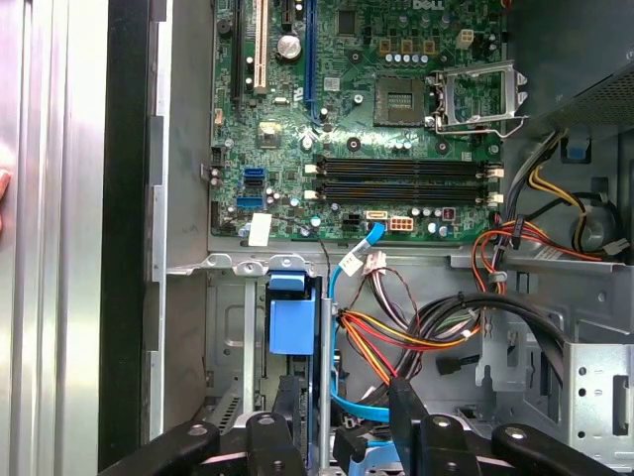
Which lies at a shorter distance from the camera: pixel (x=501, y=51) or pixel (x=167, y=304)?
pixel (x=167, y=304)
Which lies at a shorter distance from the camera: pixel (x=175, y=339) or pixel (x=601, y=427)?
pixel (x=601, y=427)
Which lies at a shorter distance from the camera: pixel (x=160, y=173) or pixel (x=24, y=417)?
pixel (x=160, y=173)
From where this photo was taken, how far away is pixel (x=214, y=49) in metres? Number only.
0.334
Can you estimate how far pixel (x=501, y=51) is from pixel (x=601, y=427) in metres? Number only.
0.292
